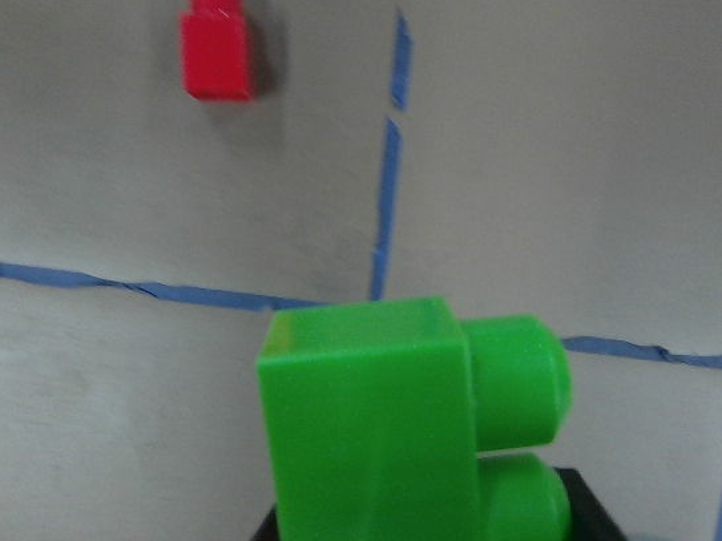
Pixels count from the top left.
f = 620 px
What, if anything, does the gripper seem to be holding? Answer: It seems to be holding a green toy brick with round studs.
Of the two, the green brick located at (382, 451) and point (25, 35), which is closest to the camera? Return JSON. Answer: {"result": "green brick located at (382, 451)"}
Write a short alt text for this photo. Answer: A green toy brick close to the camera, with a red brick and blue lines on a grey surface behind it.
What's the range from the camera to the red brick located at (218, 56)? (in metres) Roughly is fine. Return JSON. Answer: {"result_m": 0.31}
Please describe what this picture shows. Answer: A bright green brick with two visible round studs fills the lower middle of the view, above a grey surface marked with blue lines, and a smaller red brick sits near the top left.
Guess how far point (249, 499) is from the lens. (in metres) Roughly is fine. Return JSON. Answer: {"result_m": 0.37}
